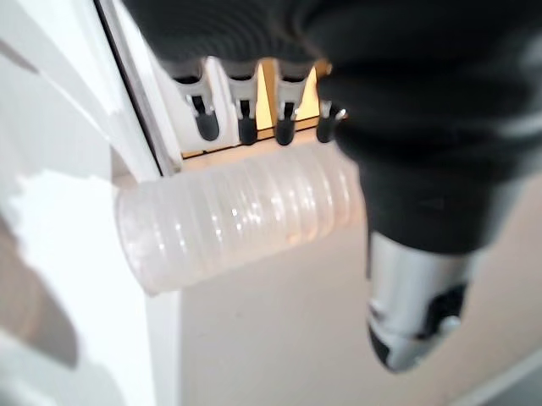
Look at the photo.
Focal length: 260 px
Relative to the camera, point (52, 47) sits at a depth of 12.0 centimetres.
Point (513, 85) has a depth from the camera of 4.2 centimetres.
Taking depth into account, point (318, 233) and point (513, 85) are 11.7 centimetres apart.
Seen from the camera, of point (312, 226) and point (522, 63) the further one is point (312, 226).
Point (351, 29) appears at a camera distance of 4.7 centimetres.
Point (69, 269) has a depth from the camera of 8.5 centimetres.
